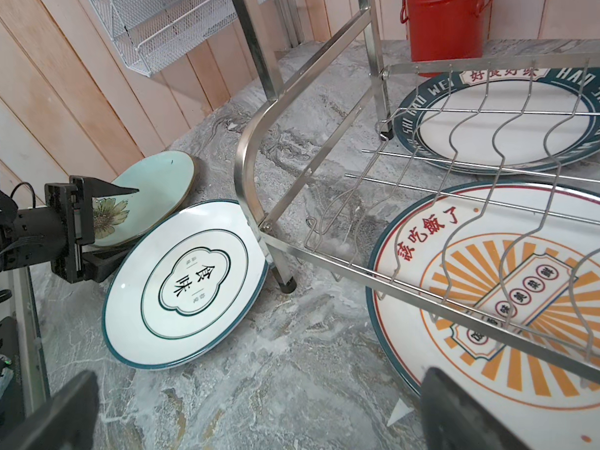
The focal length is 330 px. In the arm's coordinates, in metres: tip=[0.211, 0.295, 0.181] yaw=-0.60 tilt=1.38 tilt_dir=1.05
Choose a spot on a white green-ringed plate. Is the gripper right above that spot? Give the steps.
White green-ringed plate: at (184, 282)
Where the gripper would land: below the picture
Gap right in the picture: about -0.148 m
Gap up in the picture: about 0.195 m
Picture right, in the arm's axes = (cos(yaw), sin(yaw)) = (cos(-0.60), sin(-0.60)) = (0.825, -0.565)
Picture up, in the arm's axes = (-sin(yaw), cos(yaw)) = (0.565, 0.825)
Move = gap right * picture right + gap up * picture up = -0.148 * (0.825, -0.565) + 0.195 * (0.565, 0.825) = (-0.012, 0.244) m
Target = tip + move = (0.211, 0.295) + (-0.012, 0.244) = (0.199, 0.539) m
Length of the move = sqrt((-0.012)^2 + 0.244^2) = 0.244 m
Lined up (within 0.02 m)? 0.244 >= 0.02, so no
